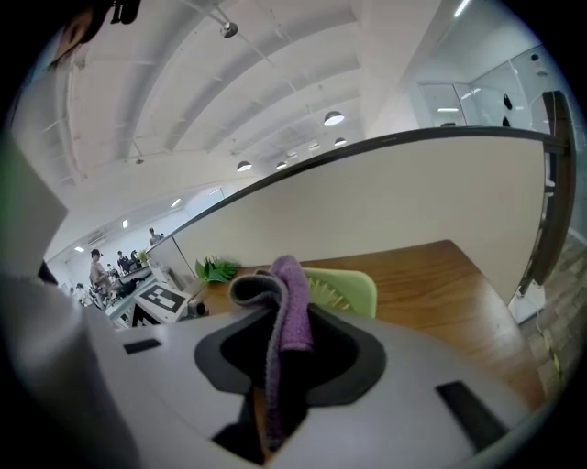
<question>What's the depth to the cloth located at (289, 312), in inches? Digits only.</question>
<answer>3.7</answer>
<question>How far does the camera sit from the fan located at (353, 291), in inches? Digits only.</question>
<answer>4.3</answer>
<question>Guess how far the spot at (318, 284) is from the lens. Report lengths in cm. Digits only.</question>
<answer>13.3</answer>
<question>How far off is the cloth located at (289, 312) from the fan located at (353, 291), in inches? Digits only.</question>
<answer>2.2</answer>
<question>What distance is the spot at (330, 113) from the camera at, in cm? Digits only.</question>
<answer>260.9</answer>
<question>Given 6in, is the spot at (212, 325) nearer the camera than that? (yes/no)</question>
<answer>yes</answer>
